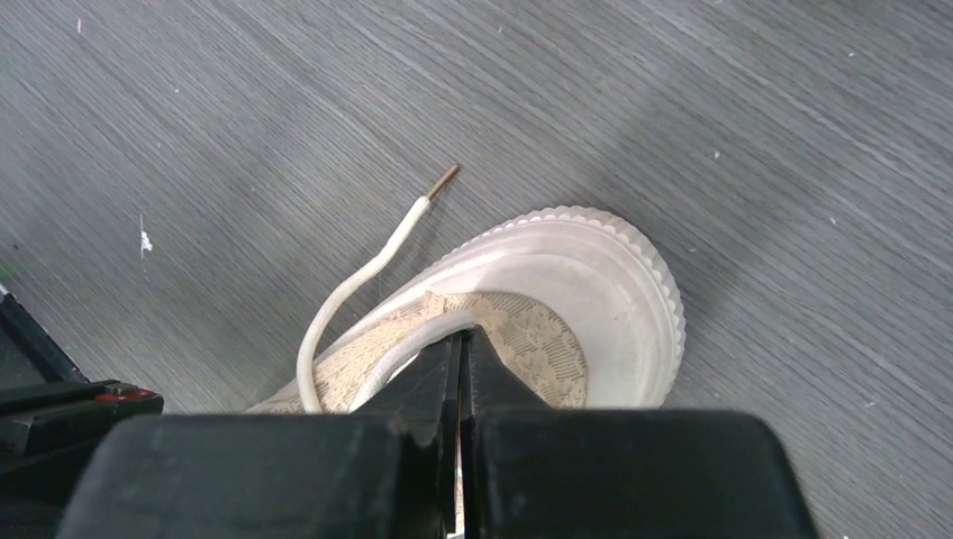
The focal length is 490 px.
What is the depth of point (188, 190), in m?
0.250
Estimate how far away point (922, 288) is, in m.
0.160
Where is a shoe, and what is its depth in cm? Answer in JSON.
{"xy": [561, 280], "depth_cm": 14.4}
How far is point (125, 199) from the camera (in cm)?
26.4
